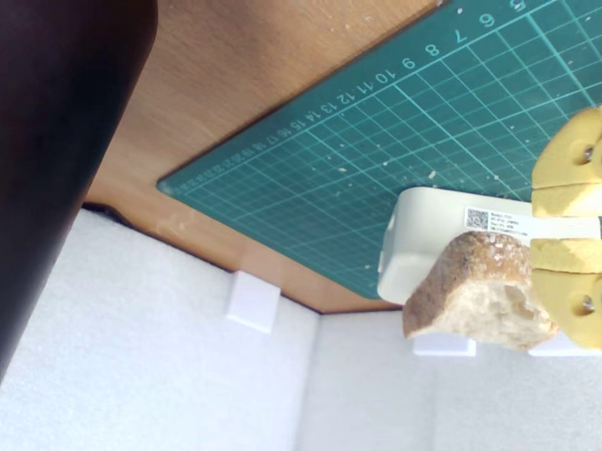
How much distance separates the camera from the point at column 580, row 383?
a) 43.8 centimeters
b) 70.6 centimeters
a)

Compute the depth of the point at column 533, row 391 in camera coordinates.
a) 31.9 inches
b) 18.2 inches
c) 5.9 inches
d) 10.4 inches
b)

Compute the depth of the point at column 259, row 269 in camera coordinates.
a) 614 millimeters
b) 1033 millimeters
a)

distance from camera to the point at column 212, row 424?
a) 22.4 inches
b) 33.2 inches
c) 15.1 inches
a)

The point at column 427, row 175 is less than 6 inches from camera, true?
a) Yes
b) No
b)

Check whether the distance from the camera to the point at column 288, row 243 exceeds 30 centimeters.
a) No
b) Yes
b)

